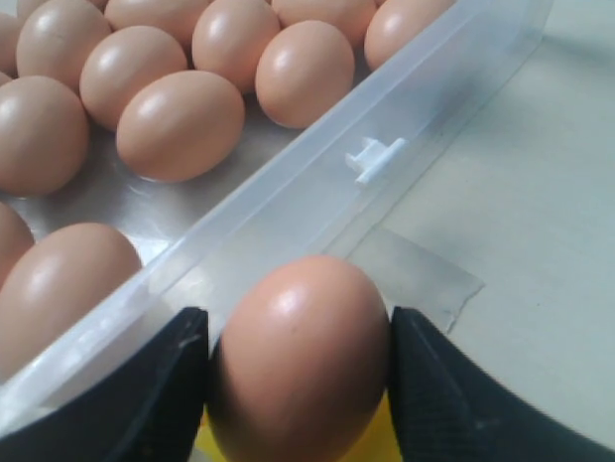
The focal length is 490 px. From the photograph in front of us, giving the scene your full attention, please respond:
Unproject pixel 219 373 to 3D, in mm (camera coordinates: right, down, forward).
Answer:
(-19, 31, 109)

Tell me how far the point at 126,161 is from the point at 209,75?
5.1 cm

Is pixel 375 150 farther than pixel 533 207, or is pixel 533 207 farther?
pixel 533 207

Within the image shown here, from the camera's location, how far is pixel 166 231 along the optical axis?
0.706 ft

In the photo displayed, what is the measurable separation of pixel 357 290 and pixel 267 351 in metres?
0.024

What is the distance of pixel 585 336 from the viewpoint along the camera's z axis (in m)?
0.185

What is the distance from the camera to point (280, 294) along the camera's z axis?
109 millimetres

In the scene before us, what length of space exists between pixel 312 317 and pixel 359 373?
0.049 ft

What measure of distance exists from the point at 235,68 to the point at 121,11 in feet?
0.234

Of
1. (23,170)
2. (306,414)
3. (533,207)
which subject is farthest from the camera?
(533,207)

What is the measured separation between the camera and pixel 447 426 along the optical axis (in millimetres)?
82

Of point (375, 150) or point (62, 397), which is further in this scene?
point (375, 150)

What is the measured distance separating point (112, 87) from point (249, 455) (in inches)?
6.74

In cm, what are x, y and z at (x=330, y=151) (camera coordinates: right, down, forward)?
(0.8, -2.6, 15.7)

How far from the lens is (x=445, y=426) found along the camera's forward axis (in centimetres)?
8.3

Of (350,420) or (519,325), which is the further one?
(519,325)

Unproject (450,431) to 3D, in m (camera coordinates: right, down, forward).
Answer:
(0.023, 0.032, 0.081)

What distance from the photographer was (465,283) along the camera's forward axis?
0.650 feet

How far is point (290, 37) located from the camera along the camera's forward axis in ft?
0.708

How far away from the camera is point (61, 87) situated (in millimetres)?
213

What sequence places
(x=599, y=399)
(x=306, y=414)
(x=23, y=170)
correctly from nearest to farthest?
(x=306, y=414), (x=599, y=399), (x=23, y=170)

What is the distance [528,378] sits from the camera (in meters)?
0.176

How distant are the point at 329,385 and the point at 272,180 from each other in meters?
0.064
